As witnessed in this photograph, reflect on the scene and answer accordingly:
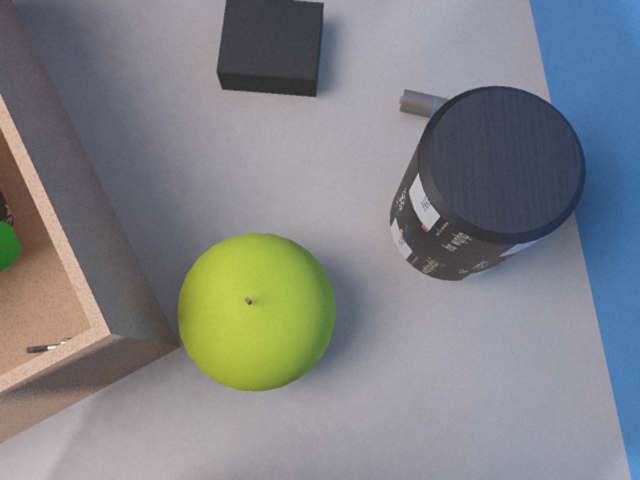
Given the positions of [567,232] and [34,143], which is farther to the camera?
[567,232]

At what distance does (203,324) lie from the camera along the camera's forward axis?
10.89 inches

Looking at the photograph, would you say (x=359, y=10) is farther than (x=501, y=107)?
Yes

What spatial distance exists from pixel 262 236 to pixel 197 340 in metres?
0.06

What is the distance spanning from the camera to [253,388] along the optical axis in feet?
0.95

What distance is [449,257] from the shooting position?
0.29 m

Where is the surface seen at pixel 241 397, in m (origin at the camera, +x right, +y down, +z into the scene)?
(-0.045, 0.091, 0.338)

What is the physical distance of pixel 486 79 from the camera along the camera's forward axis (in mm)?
383

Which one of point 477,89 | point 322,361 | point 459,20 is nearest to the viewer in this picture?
point 477,89

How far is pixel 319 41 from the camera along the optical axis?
36.2 centimetres

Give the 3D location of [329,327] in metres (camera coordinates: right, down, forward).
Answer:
(0.005, 0.044, 0.295)

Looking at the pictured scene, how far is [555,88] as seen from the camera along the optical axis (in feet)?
1.22

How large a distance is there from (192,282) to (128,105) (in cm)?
15.3

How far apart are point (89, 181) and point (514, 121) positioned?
0.757 ft

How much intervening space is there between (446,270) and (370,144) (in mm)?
100

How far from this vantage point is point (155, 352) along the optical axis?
0.32 meters

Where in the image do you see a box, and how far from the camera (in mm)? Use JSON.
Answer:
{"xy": [271, 46], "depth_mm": 360}

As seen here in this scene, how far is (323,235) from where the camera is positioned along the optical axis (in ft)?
1.18
